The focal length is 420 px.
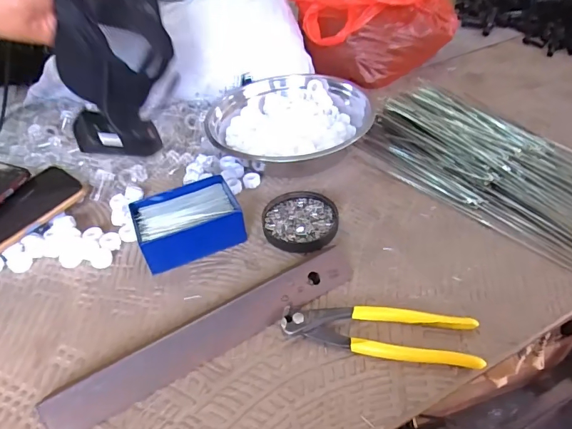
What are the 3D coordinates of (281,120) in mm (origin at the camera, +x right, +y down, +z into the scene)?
(-7, -137, 604)

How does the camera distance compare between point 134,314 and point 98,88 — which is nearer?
point 134,314

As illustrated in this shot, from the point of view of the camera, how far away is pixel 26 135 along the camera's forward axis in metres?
0.644

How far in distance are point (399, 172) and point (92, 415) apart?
1.405 feet

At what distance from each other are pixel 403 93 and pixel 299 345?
419 mm

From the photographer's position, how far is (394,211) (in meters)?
0.490

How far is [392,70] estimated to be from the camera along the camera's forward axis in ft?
2.324

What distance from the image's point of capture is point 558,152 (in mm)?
509

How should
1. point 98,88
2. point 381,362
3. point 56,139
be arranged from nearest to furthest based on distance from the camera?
point 381,362
point 98,88
point 56,139

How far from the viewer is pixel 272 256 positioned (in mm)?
449

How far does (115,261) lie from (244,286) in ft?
0.509

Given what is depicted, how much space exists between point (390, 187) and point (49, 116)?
1.825 ft

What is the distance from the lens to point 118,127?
1.564 feet

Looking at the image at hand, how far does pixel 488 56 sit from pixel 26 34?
0.758 m

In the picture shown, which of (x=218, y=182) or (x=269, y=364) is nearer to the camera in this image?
(x=269, y=364)

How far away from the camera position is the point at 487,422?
1004 millimetres

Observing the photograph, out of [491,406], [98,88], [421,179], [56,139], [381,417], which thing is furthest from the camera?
[491,406]

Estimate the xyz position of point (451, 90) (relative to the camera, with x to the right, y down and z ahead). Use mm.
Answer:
(277, -208, 698)

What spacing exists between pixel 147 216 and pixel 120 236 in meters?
0.045

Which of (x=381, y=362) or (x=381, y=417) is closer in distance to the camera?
(x=381, y=417)

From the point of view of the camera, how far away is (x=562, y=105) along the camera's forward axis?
0.643 metres

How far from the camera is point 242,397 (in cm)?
34.0

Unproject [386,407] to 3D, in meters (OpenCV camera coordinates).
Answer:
(0.077, 0.149, 0.322)
